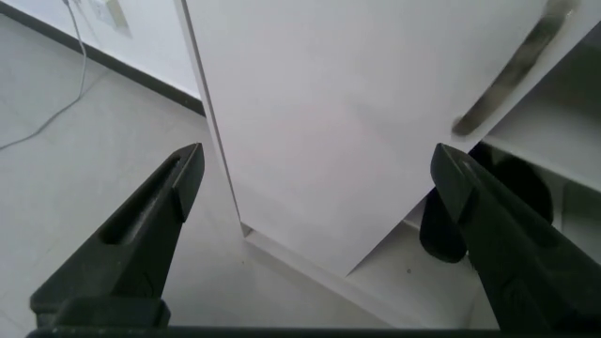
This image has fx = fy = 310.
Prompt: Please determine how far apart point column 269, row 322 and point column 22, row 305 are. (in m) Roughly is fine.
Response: approx 0.44 m

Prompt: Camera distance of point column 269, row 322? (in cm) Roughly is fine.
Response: Somewhere near 55 cm.

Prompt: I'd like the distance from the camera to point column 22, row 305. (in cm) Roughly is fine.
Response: Looks like 54 cm.

